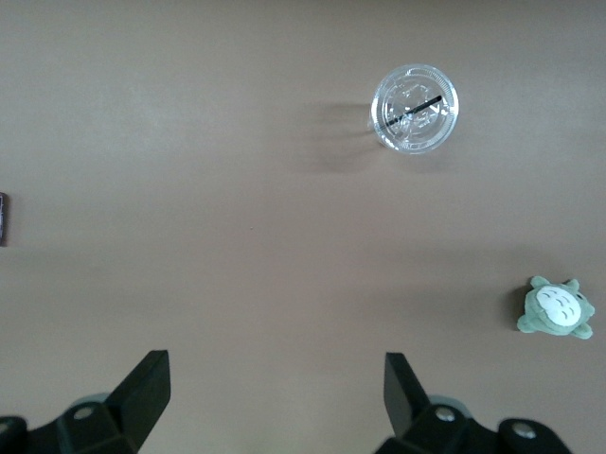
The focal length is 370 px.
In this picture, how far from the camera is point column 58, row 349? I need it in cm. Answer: 61.6 cm
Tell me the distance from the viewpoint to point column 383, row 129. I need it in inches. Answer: 16.6 in
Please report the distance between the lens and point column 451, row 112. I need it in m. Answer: 0.414 m
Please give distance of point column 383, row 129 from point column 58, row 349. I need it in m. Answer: 0.633 m
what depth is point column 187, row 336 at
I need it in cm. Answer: 61.0 cm
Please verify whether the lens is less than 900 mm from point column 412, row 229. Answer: Yep
